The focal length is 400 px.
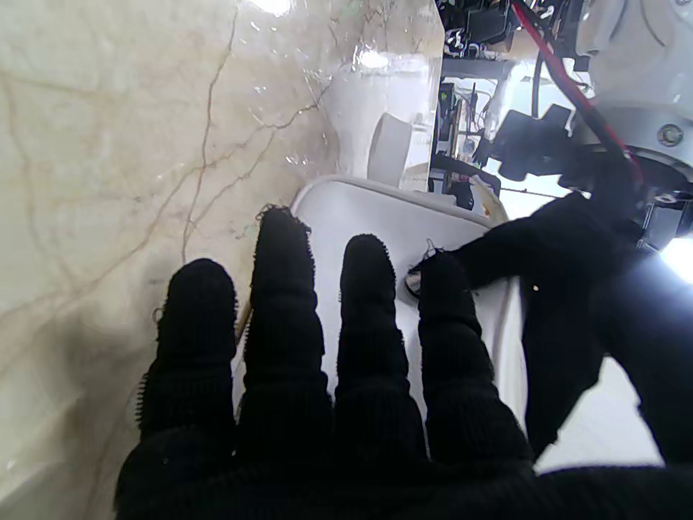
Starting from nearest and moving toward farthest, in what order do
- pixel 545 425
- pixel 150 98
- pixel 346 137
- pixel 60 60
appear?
pixel 60 60 → pixel 150 98 → pixel 545 425 → pixel 346 137

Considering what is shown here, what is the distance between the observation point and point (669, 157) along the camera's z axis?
7.81 inches

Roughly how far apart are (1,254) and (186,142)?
0.219ft

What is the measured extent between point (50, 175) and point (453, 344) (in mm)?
107

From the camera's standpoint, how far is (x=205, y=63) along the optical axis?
140 mm

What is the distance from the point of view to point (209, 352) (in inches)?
3.69

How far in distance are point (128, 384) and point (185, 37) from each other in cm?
11.5

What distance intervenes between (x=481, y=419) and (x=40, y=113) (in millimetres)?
122

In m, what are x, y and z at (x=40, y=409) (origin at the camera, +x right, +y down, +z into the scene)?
(-0.078, 0.038, 0.102)

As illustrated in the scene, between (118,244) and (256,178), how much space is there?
81 millimetres

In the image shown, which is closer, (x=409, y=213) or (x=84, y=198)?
(x=84, y=198)

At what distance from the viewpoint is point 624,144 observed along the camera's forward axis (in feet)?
0.675

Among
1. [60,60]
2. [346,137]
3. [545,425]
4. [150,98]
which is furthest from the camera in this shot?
[346,137]

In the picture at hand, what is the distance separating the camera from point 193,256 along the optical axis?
0.488 ft

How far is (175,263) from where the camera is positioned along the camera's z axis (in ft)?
0.459

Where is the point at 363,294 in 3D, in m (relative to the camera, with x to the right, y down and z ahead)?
(0.005, 0.010, 0.111)

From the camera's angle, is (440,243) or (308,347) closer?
(308,347)

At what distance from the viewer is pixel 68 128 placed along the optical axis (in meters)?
0.097

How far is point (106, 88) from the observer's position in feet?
0.344

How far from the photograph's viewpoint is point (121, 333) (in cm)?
12.3

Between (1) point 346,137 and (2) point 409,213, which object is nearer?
(2) point 409,213

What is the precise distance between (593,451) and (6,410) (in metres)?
0.751

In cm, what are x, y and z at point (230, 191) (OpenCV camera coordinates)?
(-4.8, -2.9, 16.6)
